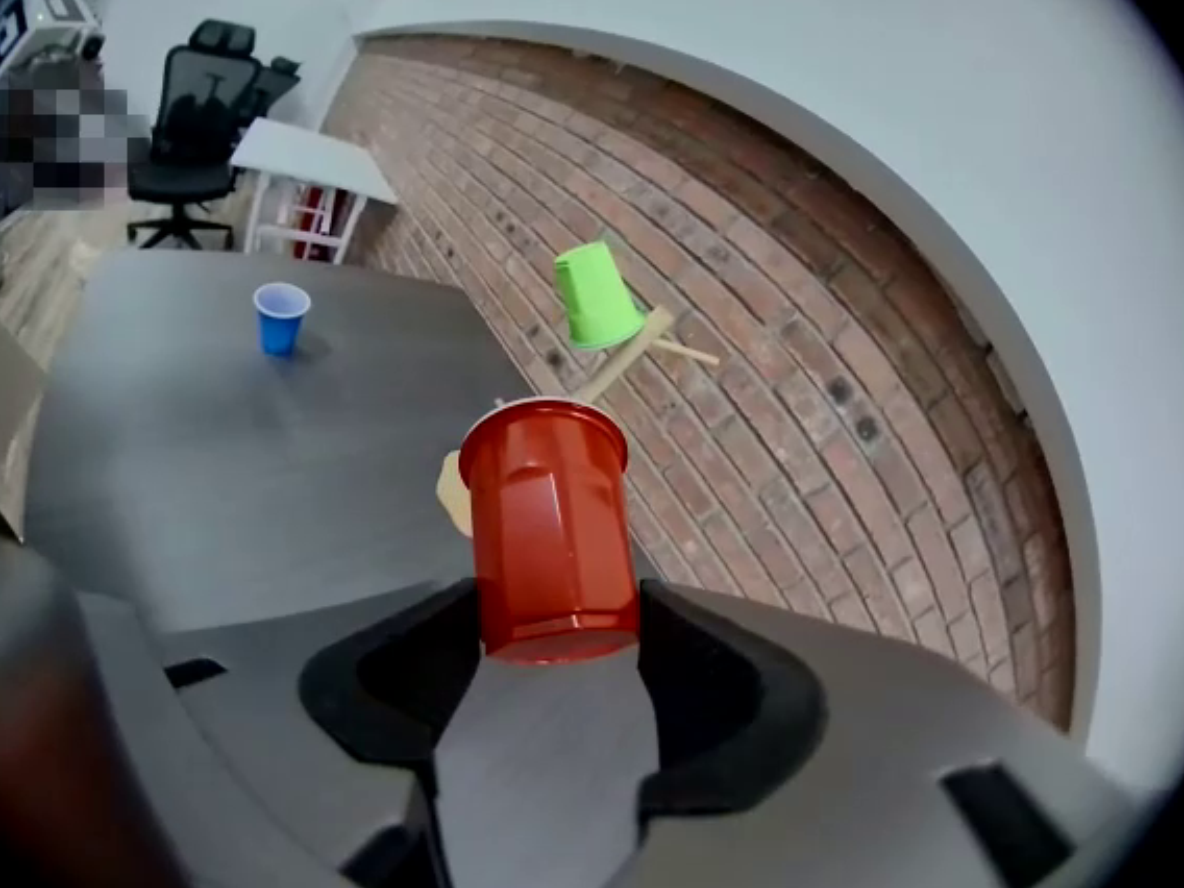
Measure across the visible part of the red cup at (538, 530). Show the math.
Physical size ≈ 4.7 cm
Edges: (474, 536), (626, 524)
Apparent size = √((626 − 474)² + (536 − 524)²) = 152 px
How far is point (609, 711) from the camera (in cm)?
33.8
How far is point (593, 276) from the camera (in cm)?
24.3
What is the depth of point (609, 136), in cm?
52.5
